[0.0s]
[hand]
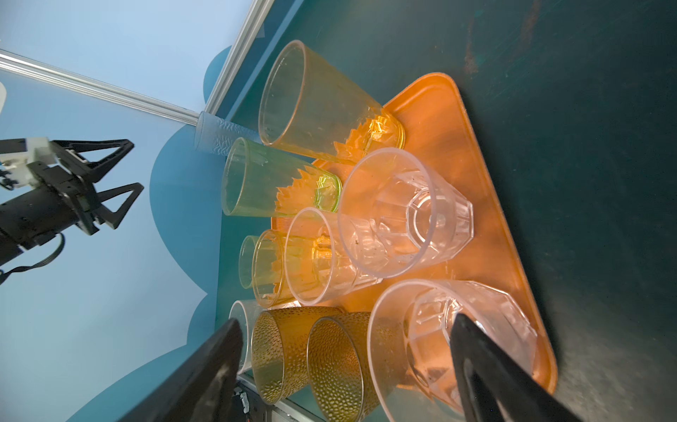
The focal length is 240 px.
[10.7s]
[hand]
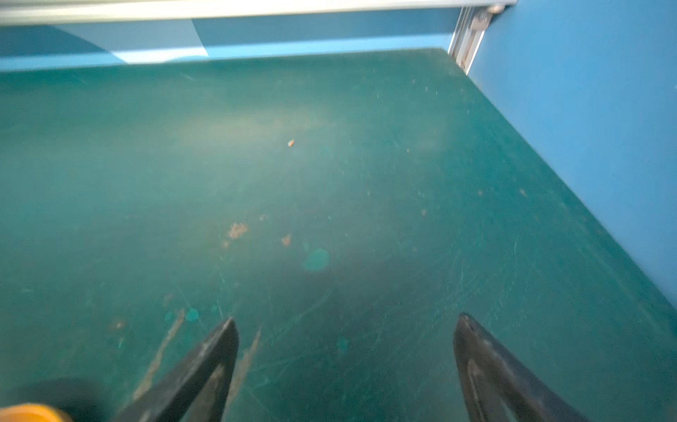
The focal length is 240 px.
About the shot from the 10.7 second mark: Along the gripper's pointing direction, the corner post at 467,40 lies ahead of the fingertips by three hundred seventy-five millimetres.
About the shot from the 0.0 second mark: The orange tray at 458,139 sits one hundred ninety-seven millimetres from the gripper's fingertips.
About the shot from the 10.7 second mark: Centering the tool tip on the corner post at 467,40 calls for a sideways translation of two hundred seven millimetres to the right.
